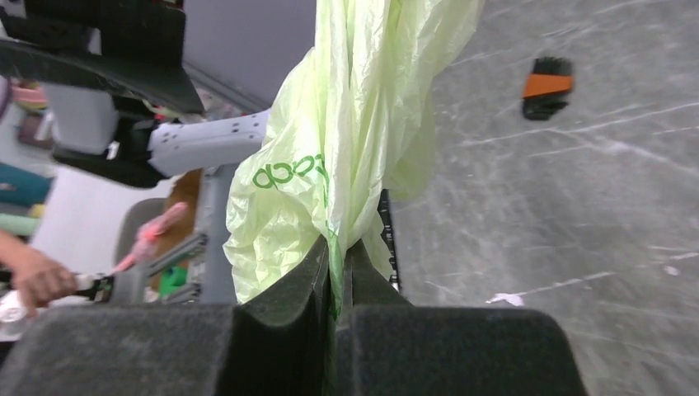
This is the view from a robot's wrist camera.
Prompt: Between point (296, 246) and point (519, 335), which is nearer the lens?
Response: point (519, 335)

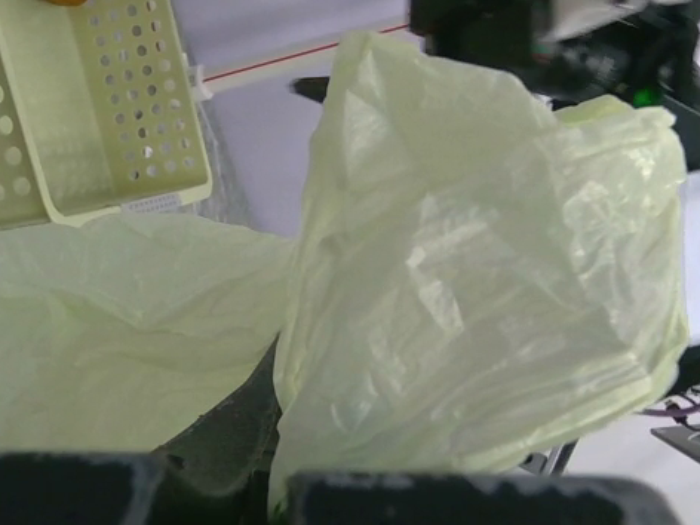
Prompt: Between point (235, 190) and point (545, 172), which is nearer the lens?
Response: point (545, 172)

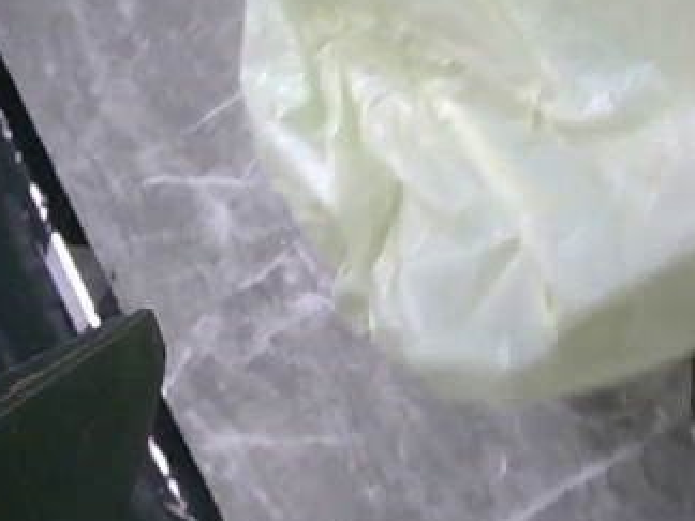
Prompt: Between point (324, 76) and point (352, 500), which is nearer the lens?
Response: point (324, 76)

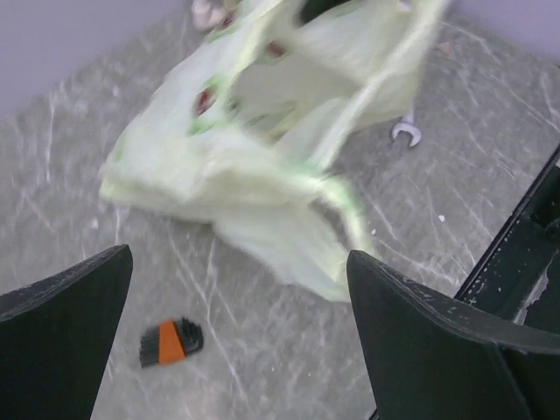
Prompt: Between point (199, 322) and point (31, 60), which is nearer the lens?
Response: point (199, 322)

